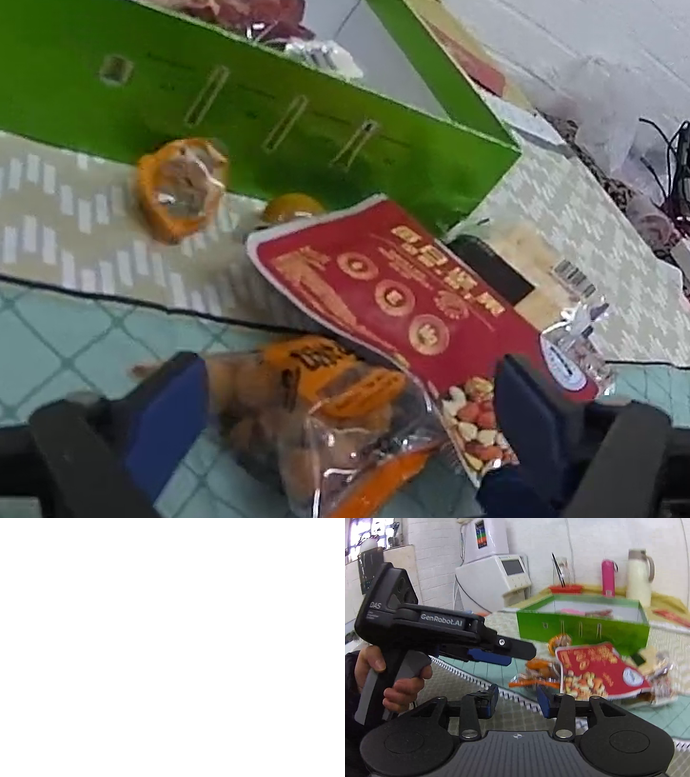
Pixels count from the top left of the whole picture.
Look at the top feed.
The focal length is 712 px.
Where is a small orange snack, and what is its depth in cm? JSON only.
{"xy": [180, 186], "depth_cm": 25.4}
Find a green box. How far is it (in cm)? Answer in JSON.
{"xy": [199, 95], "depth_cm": 26.3}
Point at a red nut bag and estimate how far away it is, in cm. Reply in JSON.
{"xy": [408, 295], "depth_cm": 25.2}
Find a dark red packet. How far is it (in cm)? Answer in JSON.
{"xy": [247, 0], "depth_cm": 38.3}
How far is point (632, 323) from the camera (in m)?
0.47
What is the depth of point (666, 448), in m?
0.09
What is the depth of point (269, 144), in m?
0.29
